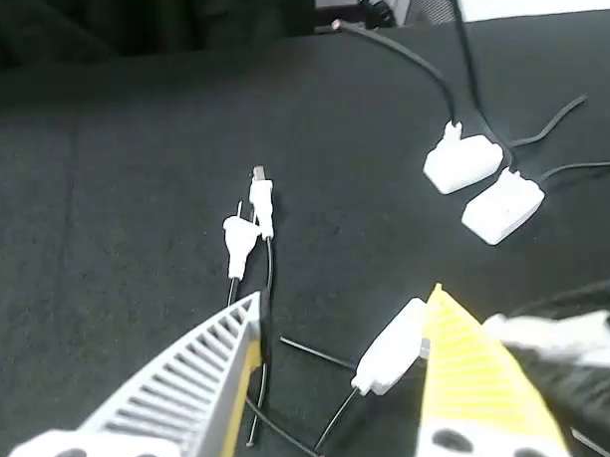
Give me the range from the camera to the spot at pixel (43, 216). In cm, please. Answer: It's roughly 29 centimetres from the lens.
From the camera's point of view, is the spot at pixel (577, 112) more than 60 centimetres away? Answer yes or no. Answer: no
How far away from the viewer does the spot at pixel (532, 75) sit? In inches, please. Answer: I'd estimate 15 inches.
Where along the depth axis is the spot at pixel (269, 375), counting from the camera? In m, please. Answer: 0.24 metres, roughly.
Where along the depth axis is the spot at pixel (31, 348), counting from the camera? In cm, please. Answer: It's about 25 centimetres away.
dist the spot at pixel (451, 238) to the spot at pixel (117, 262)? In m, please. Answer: Roughly 0.21 metres in a straight line.
